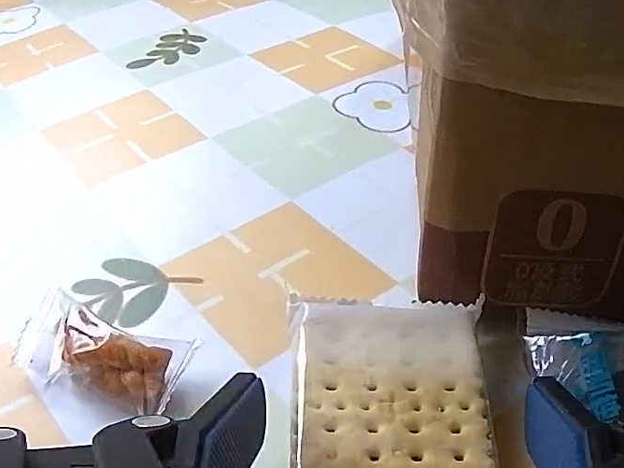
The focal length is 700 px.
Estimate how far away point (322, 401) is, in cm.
15.6
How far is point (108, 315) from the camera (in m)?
0.202
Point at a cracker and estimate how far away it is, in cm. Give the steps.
Location: (397, 453)
Endpoints: (292, 441), (494, 446)
Size in the image = √((494 - 292)² + (446 - 441)²) = 202 px
True size ≈ 4.4 cm
Distance from the camera = focal length · true size / size in the image = 700 · 4.4 / 202 = 15.2 cm
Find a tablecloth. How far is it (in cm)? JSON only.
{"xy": [51, 117], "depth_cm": 27.9}
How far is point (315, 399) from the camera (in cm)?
15.6
